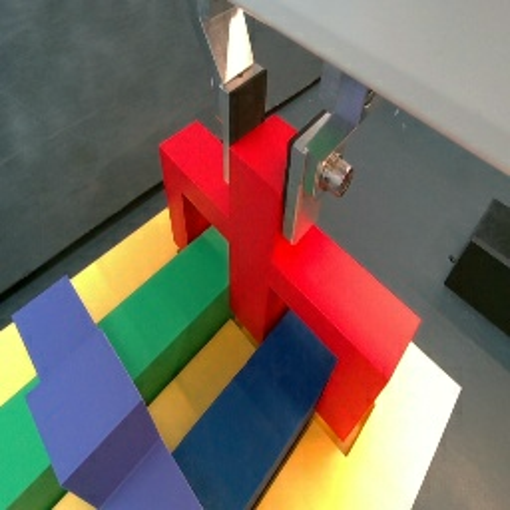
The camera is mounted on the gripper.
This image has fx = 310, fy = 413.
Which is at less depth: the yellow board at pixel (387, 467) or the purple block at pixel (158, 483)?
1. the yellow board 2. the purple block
2
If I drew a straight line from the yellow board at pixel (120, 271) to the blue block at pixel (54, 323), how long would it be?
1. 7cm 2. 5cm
1
